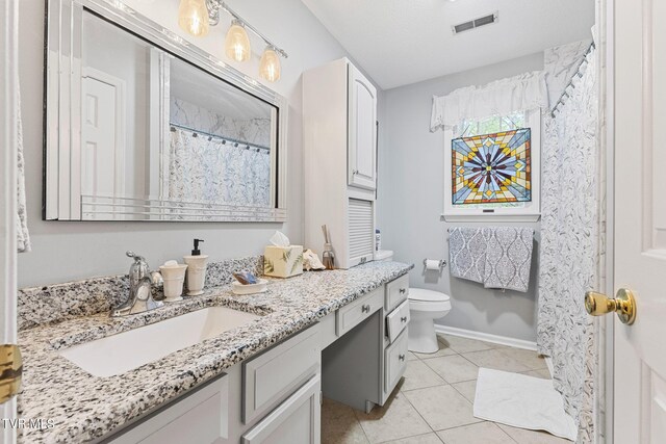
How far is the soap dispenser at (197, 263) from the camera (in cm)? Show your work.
Edge pixels: (196, 238), (196, 295)
True size ≈ 21.8 cm
Apparent size = 295 − 238 = 57 px
Focal length ≈ 300 px
Distance = focal length × true size / apparent size = 300 × 21.8 / 57 = 114.7 cm
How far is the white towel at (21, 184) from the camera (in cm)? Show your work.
Edge pixels: (20, 91), (19, 252)
True size ≈ 22.1 cm
Apparent size = √((20 − 19)² + (252 − 91)²) = 161 px
Distance = focal length × true size / apparent size = 300 × 22.1 / 161 = 41.2 cm
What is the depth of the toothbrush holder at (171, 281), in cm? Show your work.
Edge pixels: (173, 261), (173, 301)
True size ≈ 14.2 cm
Apparent size = 301 − 261 = 40 px
Distance = focal length × true size / apparent size = 300 × 14.2 / 40 = 106.5 cm
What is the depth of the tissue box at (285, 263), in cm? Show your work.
Edge pixels: (263, 262), (303, 262)
True size ≈ 20.2 cm
Apparent size = 303 − 263 = 40 px
Distance = focal length × true size / apparent size = 300 × 20.2 / 40 = 151.5 cm
